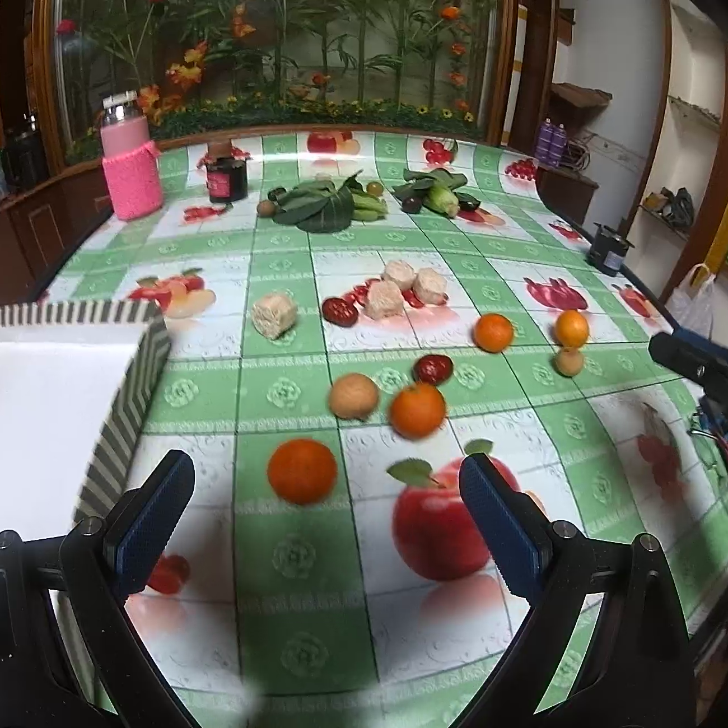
<question>Set the gripper width for the orange at (301, 474): how wide is it?</question>
<answer>3.1 centimeters</answer>
<question>how wide the tan round fruit at (353, 397) is?</question>
<answer>2.7 centimeters</answer>
<question>camera to the orange at (301, 474) distance pls</question>
<answer>14.7 centimeters</answer>
<question>Tell me the distance between the dark jar at (225, 173) and the orange at (301, 474).</question>
<answer>41.5 centimeters</answer>
<question>Could you figure out which of the red date at (337, 312) and the tan round fruit at (353, 397) is farther away?</question>
<answer>the red date</answer>
